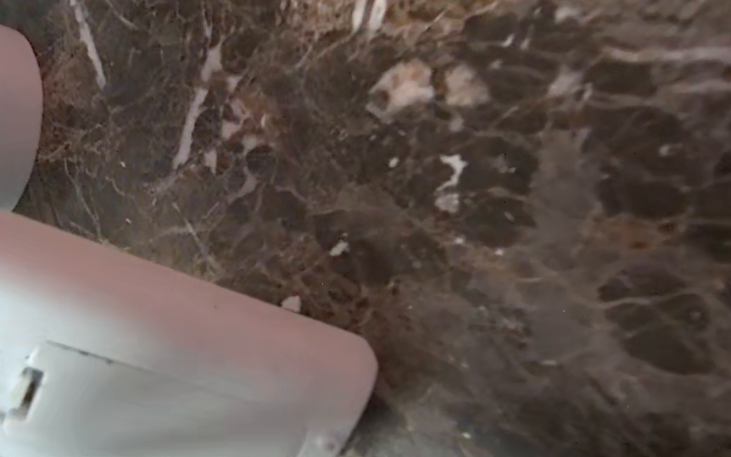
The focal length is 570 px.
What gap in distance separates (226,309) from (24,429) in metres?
0.045

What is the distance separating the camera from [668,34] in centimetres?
12.5

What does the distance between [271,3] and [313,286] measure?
0.079 metres

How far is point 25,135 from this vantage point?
0.217 meters

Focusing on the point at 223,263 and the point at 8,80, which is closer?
the point at 223,263

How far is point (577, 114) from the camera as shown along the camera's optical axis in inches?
5.12

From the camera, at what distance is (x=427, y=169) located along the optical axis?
0.143m

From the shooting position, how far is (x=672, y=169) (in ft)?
0.401

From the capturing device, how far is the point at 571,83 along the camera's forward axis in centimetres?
13.1

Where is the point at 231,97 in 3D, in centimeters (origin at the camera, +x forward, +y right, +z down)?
(17.3, -4.2, -3.7)

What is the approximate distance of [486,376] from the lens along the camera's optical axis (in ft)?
0.435

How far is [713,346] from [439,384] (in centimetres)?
4.9

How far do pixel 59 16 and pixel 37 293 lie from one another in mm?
181

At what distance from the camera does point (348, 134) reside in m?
0.153

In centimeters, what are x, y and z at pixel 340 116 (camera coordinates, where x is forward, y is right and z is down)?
(15.5, -0.8, -2.7)

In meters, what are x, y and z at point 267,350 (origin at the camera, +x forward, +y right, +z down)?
(0.114, -0.020, 0.023)

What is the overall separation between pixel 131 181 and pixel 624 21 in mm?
148

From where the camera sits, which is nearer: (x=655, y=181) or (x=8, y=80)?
(x=655, y=181)

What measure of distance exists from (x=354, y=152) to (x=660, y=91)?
6.3 cm

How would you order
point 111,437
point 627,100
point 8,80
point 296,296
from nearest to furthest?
1. point 111,437
2. point 627,100
3. point 296,296
4. point 8,80

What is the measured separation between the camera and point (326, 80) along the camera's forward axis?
0.158 m

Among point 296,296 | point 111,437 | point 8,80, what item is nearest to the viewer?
point 111,437

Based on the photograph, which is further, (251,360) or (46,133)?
(46,133)
